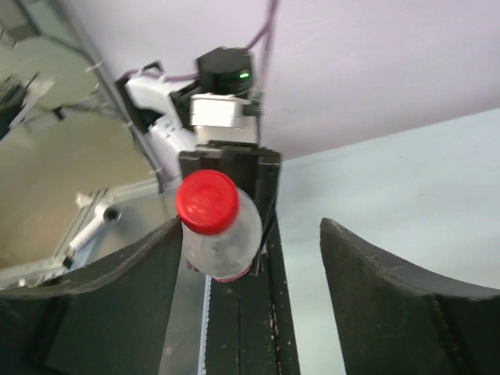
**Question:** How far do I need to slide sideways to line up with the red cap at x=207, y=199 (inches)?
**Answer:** Left by 0.9 in.

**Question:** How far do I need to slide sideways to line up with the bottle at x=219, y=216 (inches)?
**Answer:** Left by 0.6 in.

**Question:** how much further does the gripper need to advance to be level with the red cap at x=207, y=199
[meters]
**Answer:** ~0.013 m.

